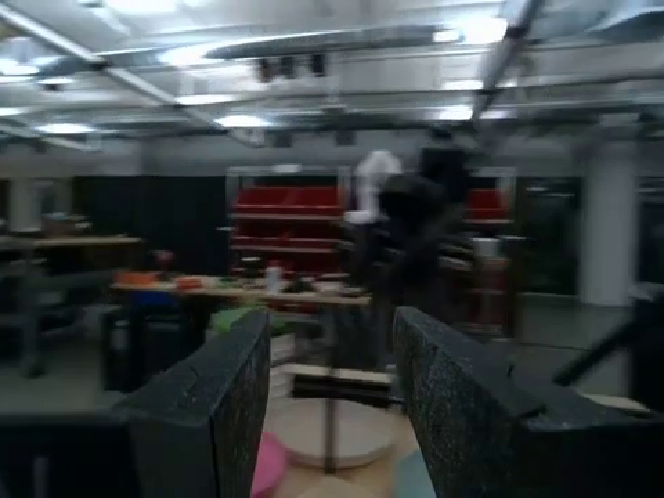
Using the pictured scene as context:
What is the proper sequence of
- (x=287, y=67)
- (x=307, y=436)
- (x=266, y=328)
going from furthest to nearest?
(x=287, y=67) > (x=307, y=436) > (x=266, y=328)

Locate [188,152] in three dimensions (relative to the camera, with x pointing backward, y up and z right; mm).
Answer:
(-5241, 1149, -1714)

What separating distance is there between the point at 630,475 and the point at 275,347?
66.7 cm

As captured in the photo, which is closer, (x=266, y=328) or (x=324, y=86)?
(x=266, y=328)

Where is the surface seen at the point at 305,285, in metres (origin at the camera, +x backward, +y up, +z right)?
(-3.320, -0.271, -0.206)

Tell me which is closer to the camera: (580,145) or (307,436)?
(307,436)

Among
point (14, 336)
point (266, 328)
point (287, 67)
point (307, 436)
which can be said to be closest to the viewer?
point (266, 328)

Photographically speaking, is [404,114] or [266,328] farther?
[404,114]

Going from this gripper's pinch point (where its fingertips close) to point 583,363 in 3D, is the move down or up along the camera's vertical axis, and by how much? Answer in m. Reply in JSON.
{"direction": "down", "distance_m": 0.155}

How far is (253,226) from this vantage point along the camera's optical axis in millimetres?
4176

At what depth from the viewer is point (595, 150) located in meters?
5.05

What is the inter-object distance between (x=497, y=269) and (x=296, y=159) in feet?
10.53

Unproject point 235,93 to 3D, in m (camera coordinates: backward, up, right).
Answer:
(-4.877, 1.716, -1.065)

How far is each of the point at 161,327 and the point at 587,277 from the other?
446.7 cm

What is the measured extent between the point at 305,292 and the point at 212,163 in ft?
9.03

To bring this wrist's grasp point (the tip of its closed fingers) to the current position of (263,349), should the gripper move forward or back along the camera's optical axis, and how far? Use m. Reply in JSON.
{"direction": "back", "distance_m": 0.022}

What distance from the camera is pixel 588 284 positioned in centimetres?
508.1

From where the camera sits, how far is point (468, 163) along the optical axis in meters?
0.55

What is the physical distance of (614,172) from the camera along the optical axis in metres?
5.03

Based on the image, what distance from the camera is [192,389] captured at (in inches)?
2.53

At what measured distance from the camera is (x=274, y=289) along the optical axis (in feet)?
10.52

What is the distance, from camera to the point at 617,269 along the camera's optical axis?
5034mm

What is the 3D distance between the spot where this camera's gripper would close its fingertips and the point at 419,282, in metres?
0.40

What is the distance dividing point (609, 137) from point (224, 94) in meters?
4.19

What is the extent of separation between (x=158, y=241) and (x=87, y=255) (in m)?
0.67

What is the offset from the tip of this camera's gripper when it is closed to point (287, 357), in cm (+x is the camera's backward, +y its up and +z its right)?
(-60.4, -15.4, -7.5)

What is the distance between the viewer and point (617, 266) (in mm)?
5035
